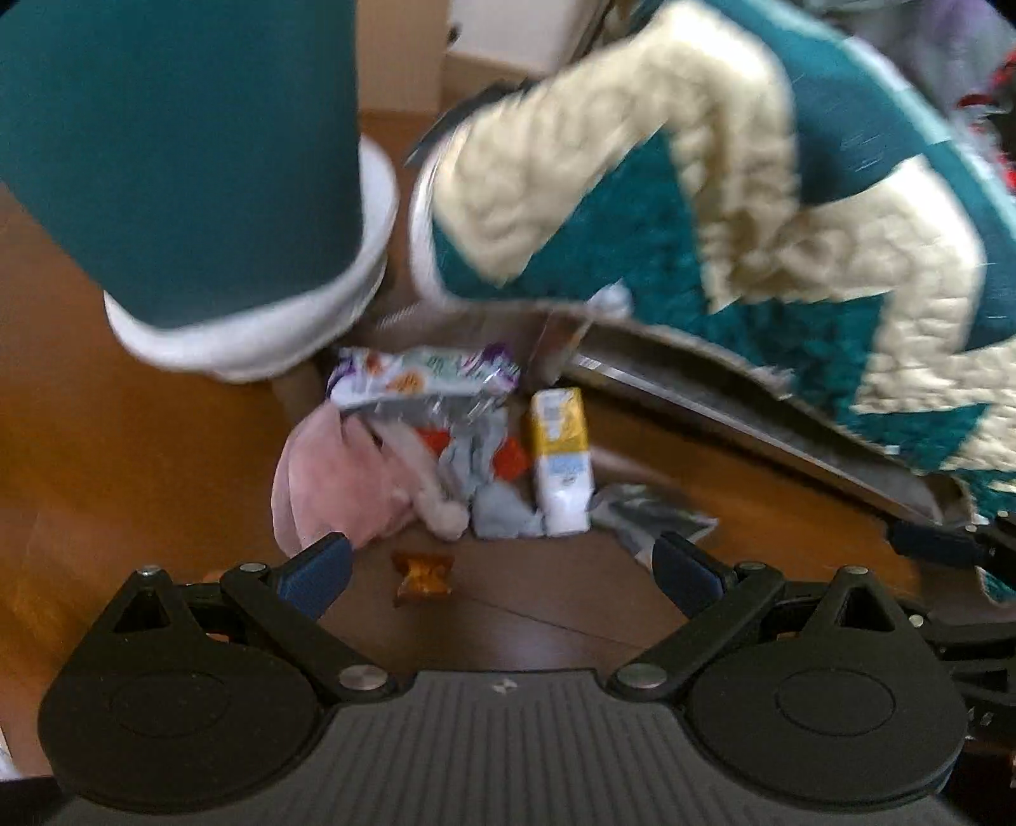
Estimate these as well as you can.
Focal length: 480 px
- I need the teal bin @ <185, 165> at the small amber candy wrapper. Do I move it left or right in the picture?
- Right
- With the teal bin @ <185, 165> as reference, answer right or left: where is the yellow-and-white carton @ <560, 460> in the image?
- Right
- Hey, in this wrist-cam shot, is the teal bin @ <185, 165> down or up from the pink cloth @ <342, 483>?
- Up
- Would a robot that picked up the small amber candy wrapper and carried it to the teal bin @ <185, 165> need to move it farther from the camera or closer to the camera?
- Closer
